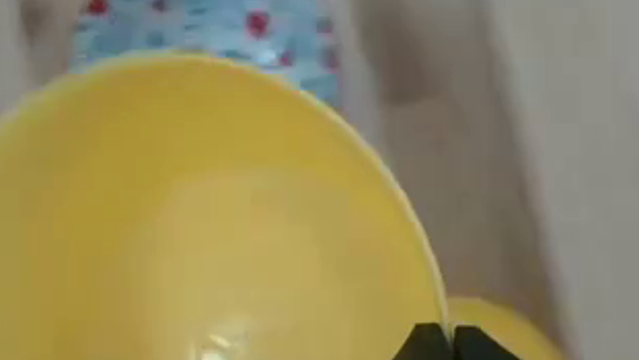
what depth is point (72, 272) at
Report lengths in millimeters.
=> 152 mm
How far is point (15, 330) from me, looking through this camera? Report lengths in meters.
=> 0.147 m
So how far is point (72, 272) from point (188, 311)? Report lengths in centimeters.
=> 2.7 cm
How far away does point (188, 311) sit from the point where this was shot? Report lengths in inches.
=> 6.0 in
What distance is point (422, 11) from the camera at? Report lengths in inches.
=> 14.4 in
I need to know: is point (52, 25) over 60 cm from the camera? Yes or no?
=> no
